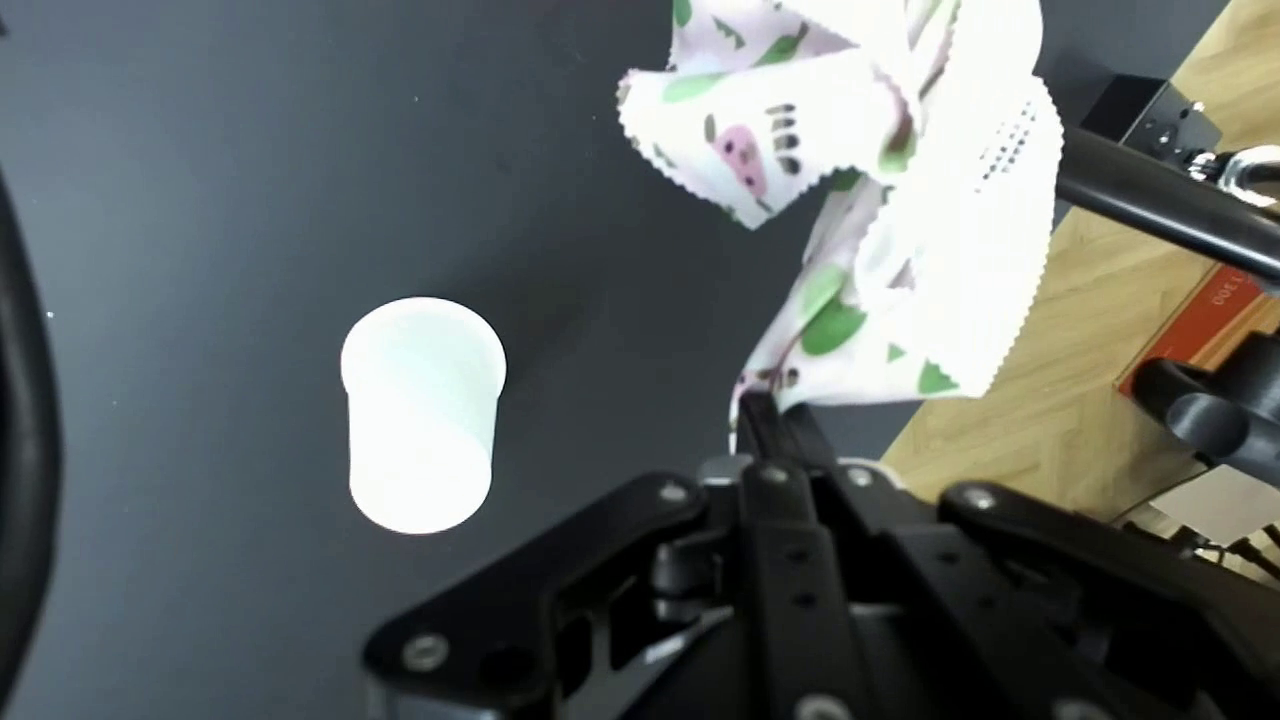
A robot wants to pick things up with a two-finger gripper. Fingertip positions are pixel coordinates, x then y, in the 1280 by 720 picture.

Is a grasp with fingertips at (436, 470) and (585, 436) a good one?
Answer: No

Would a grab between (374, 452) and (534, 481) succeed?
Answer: No

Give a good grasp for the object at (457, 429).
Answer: [[329, 439], [512, 441]]

